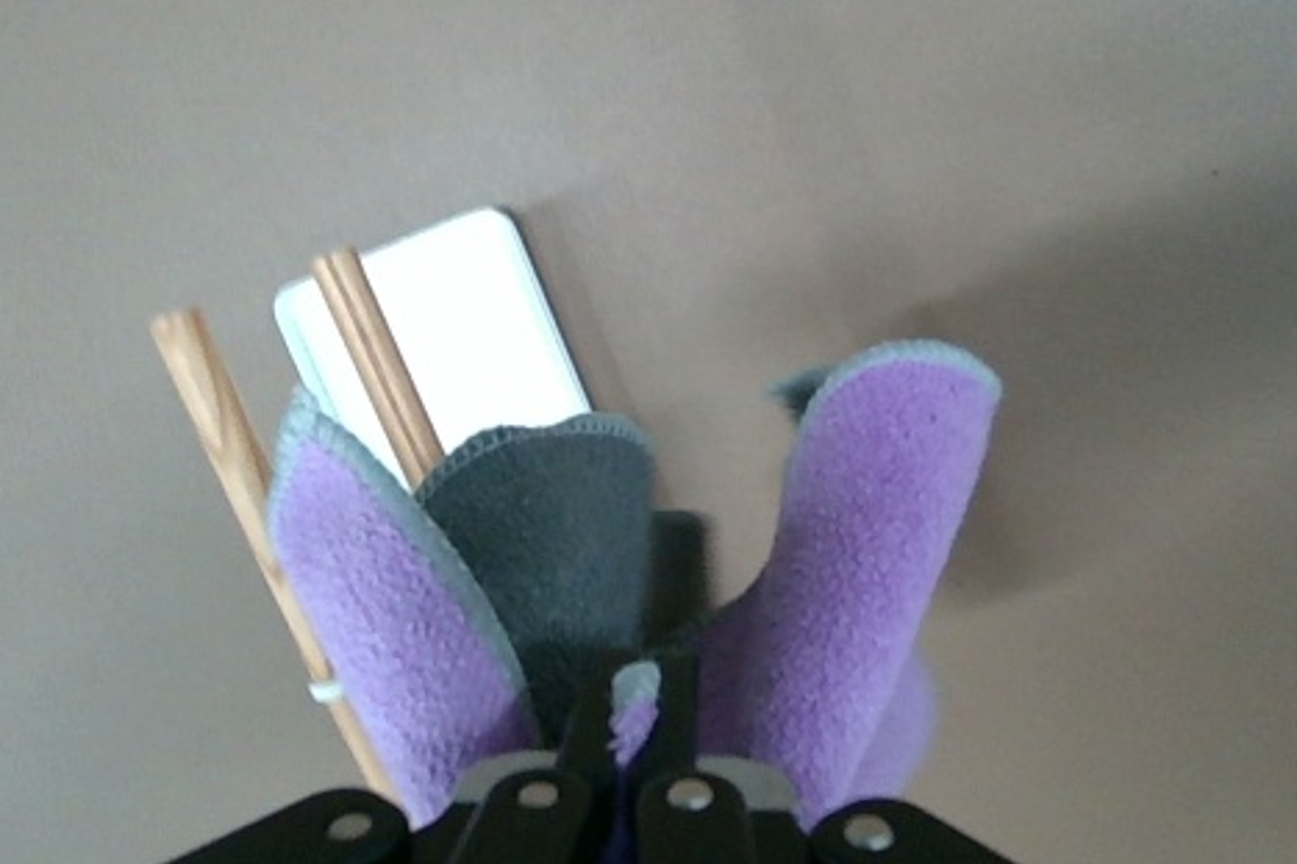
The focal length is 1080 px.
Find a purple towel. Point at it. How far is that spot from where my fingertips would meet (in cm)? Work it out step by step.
Where the fingertips would meet: pixel (641, 755), depth ≈ 16.4 cm
Purple towel: pixel (412, 640), depth ≈ 15.9 cm
Forward = object depth - fingertip depth = 15.9 - 16.4 = -0.5 cm
Right of the fingertips ≈ -3.3 cm
Down from the fingertips ≈ -1.9 cm
Total distance = √(forward² + right² + down²) = √((-0.5)² + (-3.3)² + (-1.9)²) = 3.8 cm
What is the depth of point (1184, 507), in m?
0.41
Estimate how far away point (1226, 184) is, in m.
0.38
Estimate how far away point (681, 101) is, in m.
0.40
